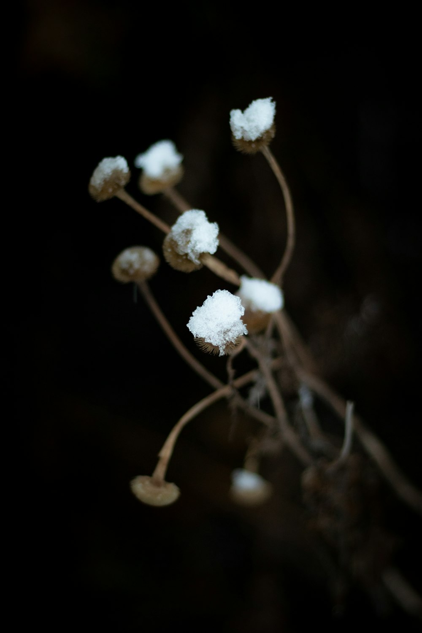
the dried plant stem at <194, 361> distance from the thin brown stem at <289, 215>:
3.1 centimeters.
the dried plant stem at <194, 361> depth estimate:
11.3 centimeters.
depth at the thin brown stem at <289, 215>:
10.1 centimeters.
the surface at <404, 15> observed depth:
15.0 centimeters.
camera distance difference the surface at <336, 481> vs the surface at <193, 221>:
3.1 centimeters.
